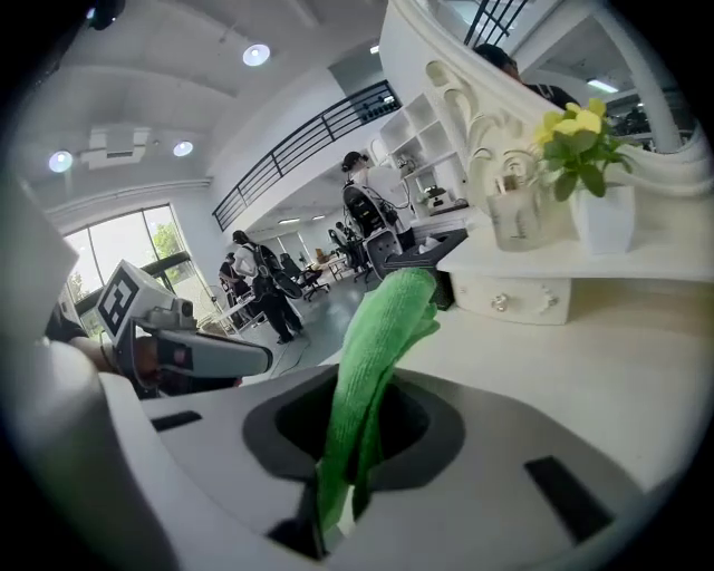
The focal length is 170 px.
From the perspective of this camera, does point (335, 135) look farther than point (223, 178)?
No

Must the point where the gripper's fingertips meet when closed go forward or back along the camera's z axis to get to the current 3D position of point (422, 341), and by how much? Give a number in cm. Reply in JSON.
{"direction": "forward", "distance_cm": 13.3}

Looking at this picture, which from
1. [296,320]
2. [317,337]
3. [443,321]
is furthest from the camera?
[296,320]

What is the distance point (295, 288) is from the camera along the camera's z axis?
7.756ft

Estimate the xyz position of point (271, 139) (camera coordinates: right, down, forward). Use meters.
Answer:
(-1.998, -3.386, 3.041)

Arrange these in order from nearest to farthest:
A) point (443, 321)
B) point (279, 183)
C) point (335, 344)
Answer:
point (443, 321), point (335, 344), point (279, 183)

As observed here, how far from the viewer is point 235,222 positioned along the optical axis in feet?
13.806

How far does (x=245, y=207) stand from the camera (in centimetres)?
399.0

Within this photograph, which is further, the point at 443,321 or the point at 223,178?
the point at 223,178

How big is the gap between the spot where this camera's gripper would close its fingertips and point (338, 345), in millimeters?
1644

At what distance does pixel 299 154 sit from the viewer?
3.167 meters

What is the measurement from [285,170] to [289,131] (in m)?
0.930

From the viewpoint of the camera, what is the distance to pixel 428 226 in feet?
4.532

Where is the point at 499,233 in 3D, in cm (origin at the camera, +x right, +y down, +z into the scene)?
(19.6, -6.6, 18.4)

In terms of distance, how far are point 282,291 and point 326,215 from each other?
151.88 inches

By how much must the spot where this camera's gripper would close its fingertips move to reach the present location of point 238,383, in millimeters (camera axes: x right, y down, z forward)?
(-115, 52, 31)

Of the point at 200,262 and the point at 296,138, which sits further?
the point at 200,262

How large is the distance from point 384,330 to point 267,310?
2.381 meters

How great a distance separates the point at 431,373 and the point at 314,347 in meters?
1.799

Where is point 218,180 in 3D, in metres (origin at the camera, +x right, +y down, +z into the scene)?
(-4.136, -3.070, 3.746)

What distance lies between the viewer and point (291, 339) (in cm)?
215.3

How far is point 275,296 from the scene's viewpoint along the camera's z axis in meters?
2.142

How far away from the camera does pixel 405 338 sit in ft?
0.240

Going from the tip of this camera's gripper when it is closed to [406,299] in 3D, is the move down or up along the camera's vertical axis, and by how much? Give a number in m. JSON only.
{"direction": "up", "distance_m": 0.045}

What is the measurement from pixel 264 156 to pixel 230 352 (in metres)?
4.901

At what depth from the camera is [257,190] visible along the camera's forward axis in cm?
370.6

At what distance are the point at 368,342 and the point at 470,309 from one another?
24.6 centimetres
